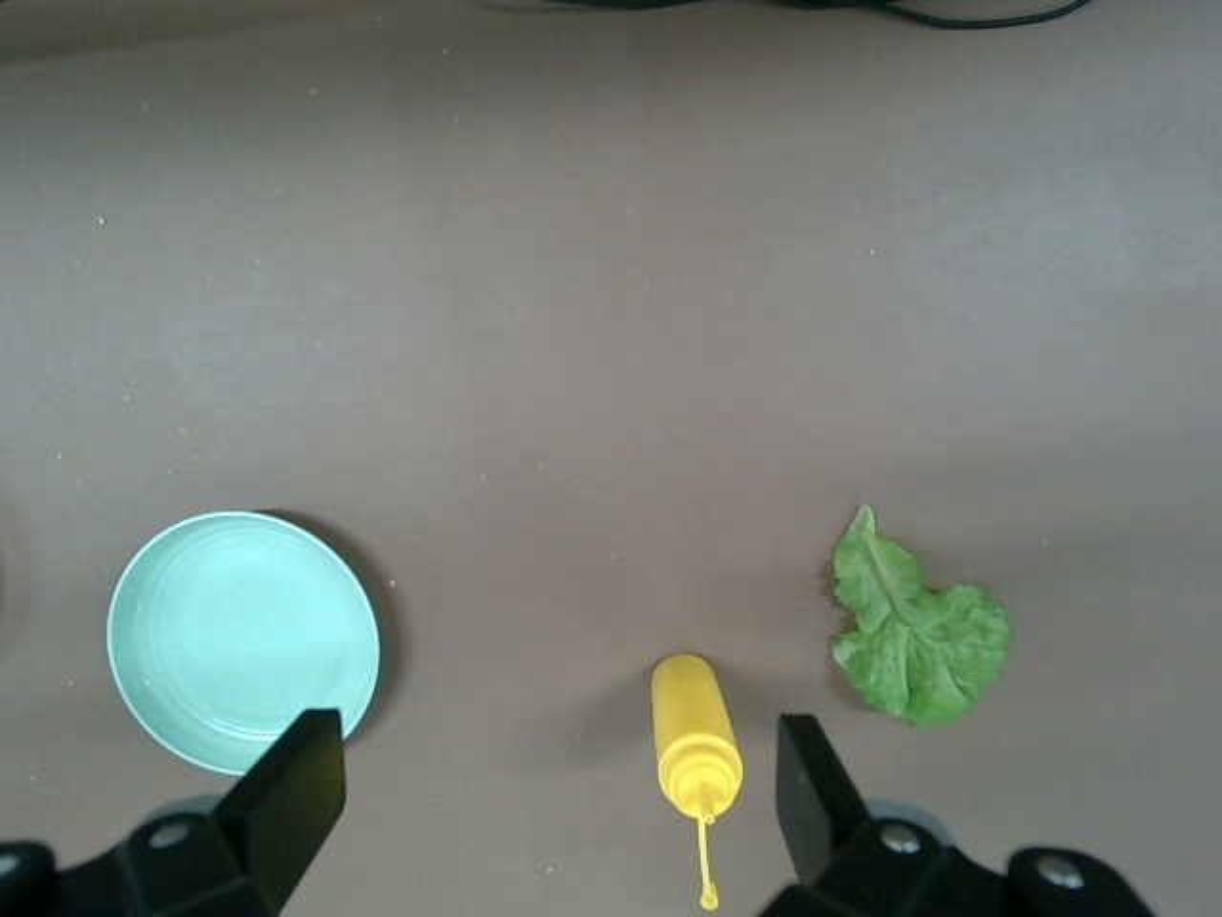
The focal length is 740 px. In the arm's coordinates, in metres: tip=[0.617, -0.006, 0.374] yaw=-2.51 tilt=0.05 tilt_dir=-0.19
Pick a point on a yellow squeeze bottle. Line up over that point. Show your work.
Yellow squeeze bottle: at (694, 736)
Going straight down, the gripper lands at: (612, 501)
Error right in the picture ≈ 0.048 m
Error up in the picture ≈ -0.118 m
Picture right, in the arm's axes = (cos(yaw), sin(yaw)) = (cos(-2.51), sin(-2.51)) = (-0.807, -0.590)
Picture up, in the arm's axes = (-sin(yaw), cos(yaw)) = (0.590, -0.807)
Move = error right × picture right + error up × picture up = 0.048 × (-0.807, -0.590) + (-0.118) × (0.590, -0.807) = (-0.108, 0.067) m
Goal = tip + move = (0.617, -0.006) + (-0.108, 0.067) = (0.509, 0.061) m
Length of the move = √((-0.108)² + 0.067²) = 0.127 m
Lined up to begin with (within 0.02 m)? 0.127 ≥ 0.02, so no
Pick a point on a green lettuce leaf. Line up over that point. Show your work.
Green lettuce leaf: at (923, 650)
Going straight down, the gripper lands at: (612, 501)
Error right in the picture ≈ 0.223 m
Error up in the picture ≈ -0.111 m
Picture right, in the arm's axes = (cos(yaw), sin(yaw)) = (cos(-2.51), sin(-2.51)) = (-0.807, -0.590)
Picture up, in the arm's axes = (-sin(yaw), cos(yaw)) = (0.590, -0.807)
Move = error right × picture right + error up × picture up = 0.223 × (-0.807, -0.590) + (-0.111) × (0.590, -0.807) = (-0.245, -0.042) m
Goal = tip + move = (0.617, -0.006) + (-0.245, -0.042) = (0.372, -0.048) m
Length of the move = √((-0.245)² + (-0.042)²) = 0.249 m
Lined up to begin with (within 0.02 m)? 0.249 ≥ 0.02, so no
